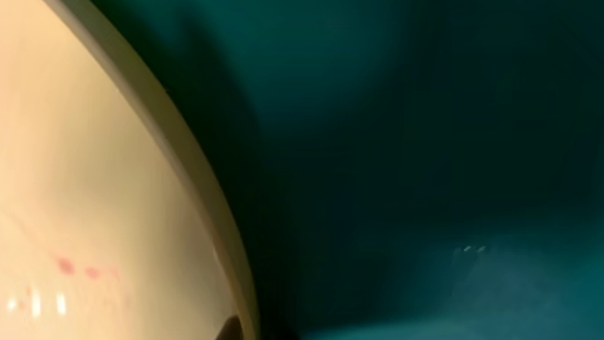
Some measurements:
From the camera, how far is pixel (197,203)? 0.087 meters
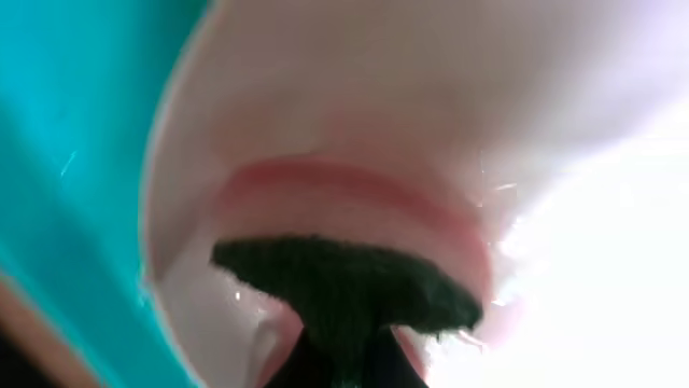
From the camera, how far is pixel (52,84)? 0.078 meters
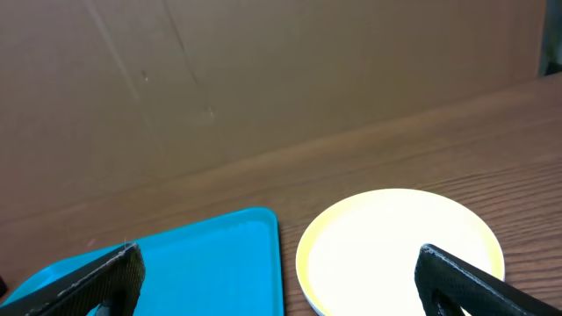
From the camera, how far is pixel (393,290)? 0.257 meters
